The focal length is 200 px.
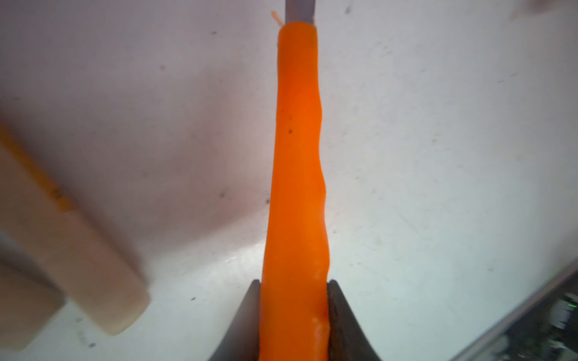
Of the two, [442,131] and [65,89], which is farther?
[442,131]

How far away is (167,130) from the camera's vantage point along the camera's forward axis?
0.119m

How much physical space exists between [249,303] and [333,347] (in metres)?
0.033

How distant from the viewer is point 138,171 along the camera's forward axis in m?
0.117

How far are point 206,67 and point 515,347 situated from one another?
0.445 metres

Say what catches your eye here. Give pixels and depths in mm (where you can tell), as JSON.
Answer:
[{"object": "wooden sickles", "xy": [94, 249], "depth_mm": 102}, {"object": "orange sickle", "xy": [297, 156]}]

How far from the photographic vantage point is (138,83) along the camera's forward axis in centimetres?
11.2

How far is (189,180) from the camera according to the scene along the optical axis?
0.126 metres

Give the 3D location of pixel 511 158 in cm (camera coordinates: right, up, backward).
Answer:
(24.1, 2.0, -21.9)

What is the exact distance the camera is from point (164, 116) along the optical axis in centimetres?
11.8

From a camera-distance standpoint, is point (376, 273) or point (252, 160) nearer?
point (252, 160)

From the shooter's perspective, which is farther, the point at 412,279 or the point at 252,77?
the point at 412,279

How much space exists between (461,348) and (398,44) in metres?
0.315

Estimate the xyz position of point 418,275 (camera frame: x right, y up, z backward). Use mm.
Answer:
(126, -90, -198)

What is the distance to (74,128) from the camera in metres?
0.106

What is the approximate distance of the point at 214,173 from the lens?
0.425ft

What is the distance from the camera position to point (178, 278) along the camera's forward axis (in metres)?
0.131

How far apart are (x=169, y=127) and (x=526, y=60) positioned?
1.113ft
